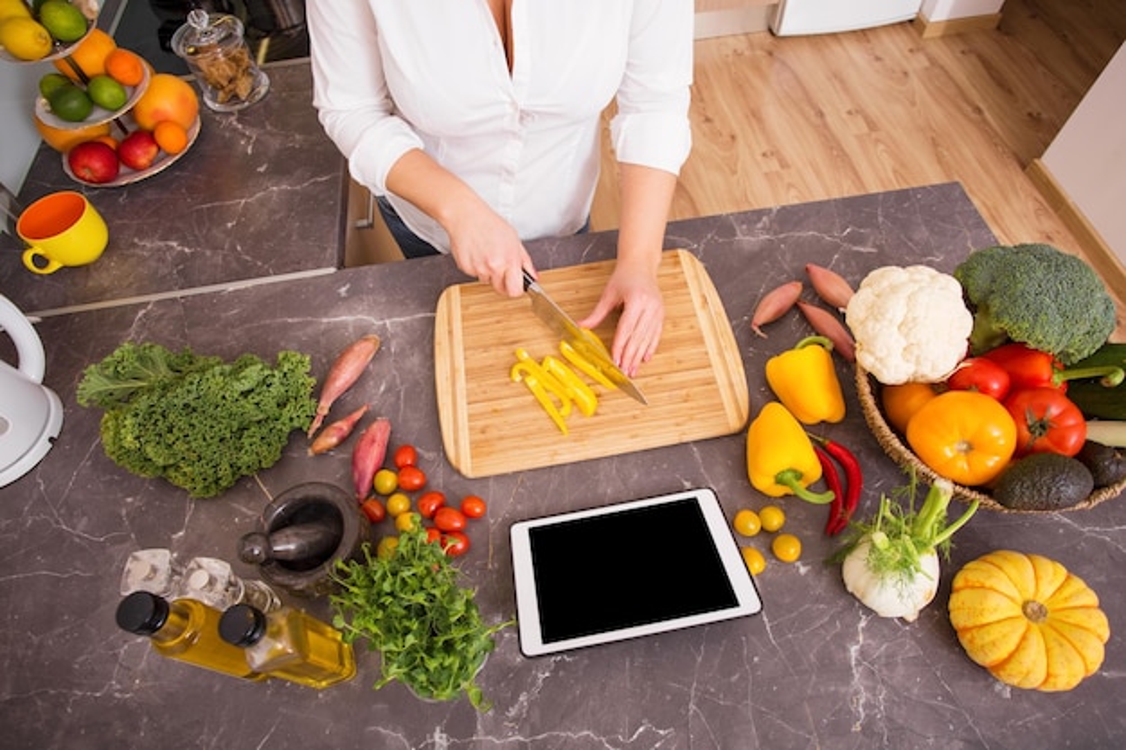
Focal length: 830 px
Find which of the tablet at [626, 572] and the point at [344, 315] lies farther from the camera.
the point at [344, 315]
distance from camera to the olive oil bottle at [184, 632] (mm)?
722 mm
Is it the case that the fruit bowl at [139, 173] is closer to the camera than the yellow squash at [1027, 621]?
no
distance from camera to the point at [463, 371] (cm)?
105 cm
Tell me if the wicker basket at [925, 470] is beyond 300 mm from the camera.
yes
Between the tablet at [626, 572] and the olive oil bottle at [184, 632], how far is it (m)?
0.42 m
